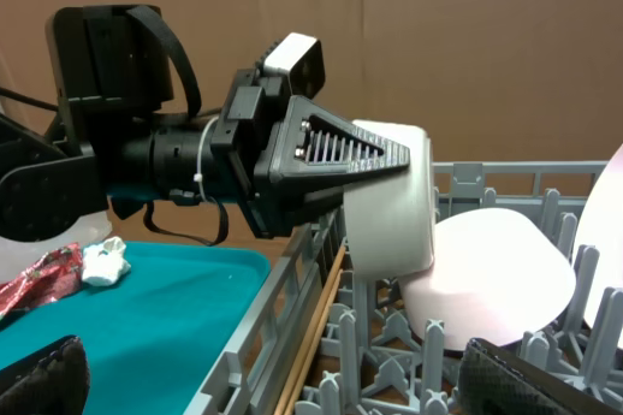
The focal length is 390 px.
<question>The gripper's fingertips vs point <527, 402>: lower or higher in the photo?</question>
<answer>higher</answer>
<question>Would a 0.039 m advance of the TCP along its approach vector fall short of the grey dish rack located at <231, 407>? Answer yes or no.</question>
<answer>yes</answer>
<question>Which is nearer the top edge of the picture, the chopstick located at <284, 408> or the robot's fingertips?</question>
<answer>the robot's fingertips</answer>
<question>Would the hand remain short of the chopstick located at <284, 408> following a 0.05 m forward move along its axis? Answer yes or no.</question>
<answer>yes</answer>
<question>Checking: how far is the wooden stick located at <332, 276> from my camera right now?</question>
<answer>0.395 m</answer>
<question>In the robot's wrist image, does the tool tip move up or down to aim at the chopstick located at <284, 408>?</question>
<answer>down</answer>
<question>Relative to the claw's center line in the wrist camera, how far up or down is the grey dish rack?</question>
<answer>0.110 m down</answer>
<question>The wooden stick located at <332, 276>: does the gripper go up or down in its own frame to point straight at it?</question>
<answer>down</answer>
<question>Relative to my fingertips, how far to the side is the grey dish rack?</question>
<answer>0.022 m to the left</answer>
